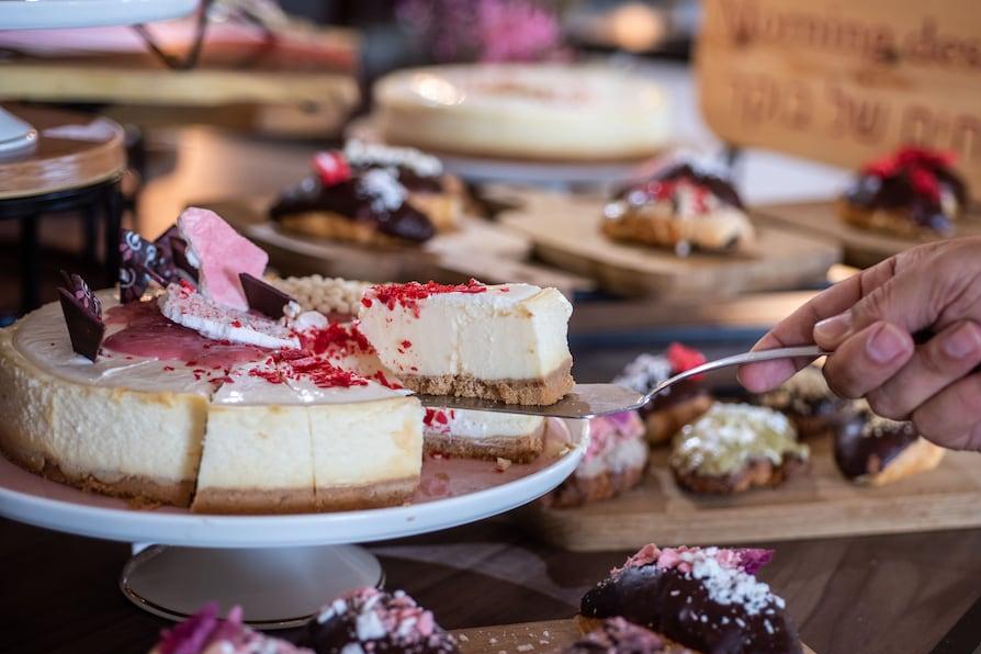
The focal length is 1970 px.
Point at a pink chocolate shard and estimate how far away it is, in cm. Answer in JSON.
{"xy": [220, 256], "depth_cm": 84.7}
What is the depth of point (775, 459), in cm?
96.3
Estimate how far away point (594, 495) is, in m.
0.931
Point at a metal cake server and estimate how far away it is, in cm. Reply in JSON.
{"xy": [610, 392], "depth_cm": 84.1}
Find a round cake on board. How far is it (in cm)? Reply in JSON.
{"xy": [526, 112], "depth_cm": 162.4}
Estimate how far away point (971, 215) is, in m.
1.452
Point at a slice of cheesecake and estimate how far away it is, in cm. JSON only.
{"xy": [471, 339], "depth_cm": 81.9}
